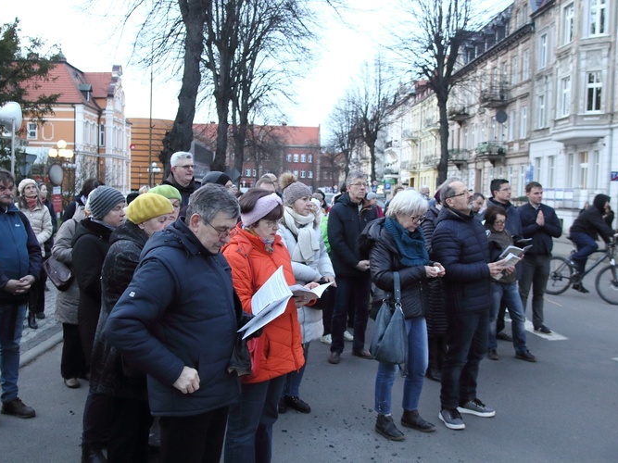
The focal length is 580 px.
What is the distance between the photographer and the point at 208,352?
2630mm

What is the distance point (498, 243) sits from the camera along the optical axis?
667cm

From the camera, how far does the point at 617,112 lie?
29.6 m

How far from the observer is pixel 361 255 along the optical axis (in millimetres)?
5397

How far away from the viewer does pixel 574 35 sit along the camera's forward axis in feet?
106

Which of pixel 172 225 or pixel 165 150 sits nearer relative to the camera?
pixel 172 225

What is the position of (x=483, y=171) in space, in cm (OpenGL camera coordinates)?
(1529, 525, -5078)

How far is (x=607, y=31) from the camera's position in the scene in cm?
3045

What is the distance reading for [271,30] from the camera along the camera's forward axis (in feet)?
68.4

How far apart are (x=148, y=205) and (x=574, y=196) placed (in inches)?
1328

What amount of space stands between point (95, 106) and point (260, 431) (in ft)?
223

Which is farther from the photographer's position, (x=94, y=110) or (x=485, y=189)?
(x=94, y=110)

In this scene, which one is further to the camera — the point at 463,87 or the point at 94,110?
the point at 94,110

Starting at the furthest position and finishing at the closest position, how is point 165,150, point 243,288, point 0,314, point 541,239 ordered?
point 165,150 > point 541,239 > point 0,314 > point 243,288

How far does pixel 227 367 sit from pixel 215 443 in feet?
1.57

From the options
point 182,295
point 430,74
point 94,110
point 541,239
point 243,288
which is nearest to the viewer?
point 182,295

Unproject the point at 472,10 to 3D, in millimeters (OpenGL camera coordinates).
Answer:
(7584, 10277, -26904)

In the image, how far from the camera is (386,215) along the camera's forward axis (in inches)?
184

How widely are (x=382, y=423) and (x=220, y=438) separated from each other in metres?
2.04

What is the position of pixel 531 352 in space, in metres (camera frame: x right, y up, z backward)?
(2.74, -1.49, -7.12)

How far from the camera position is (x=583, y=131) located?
103 feet

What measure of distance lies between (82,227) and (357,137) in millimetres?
51626

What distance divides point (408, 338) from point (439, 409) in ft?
3.88
